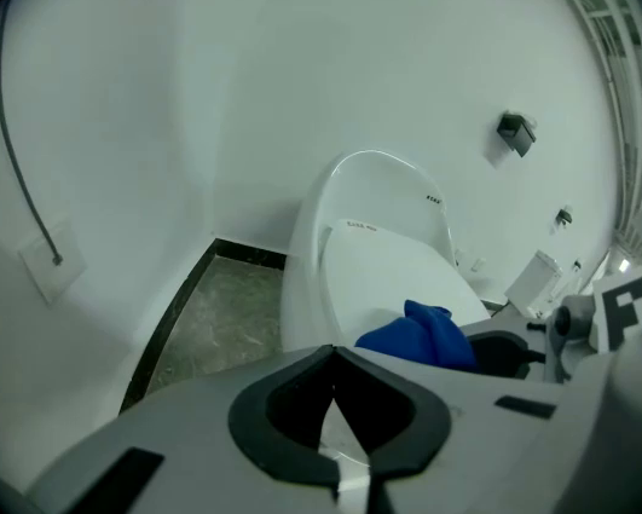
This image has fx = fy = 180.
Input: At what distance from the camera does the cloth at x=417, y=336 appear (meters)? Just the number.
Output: 0.114
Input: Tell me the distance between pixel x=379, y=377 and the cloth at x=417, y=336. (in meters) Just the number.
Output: 0.065
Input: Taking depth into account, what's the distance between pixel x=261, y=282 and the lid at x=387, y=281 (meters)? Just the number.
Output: 0.626
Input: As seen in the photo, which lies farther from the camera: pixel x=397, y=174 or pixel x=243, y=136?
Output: pixel x=243, y=136
